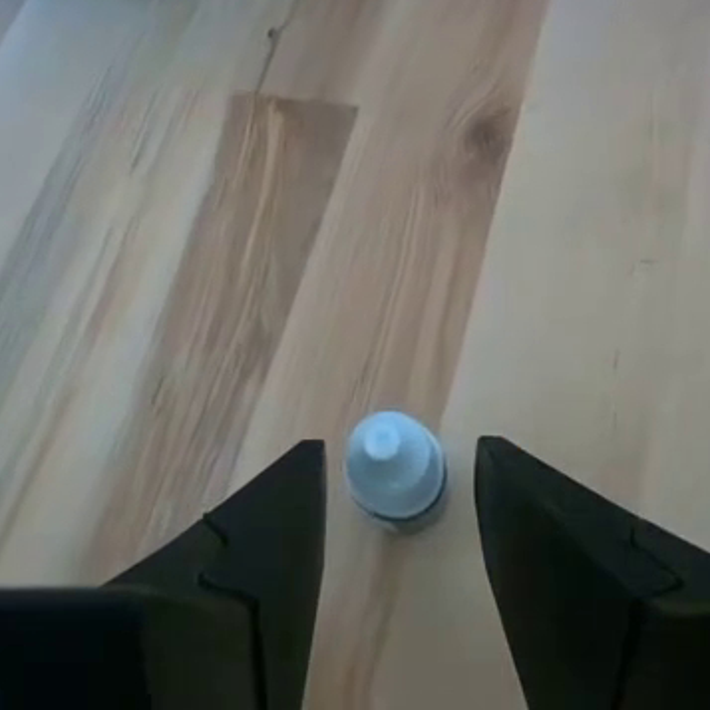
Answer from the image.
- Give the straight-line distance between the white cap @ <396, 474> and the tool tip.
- The distance separating the white cap @ <396, 474> from the fingertips is 1.0 cm.
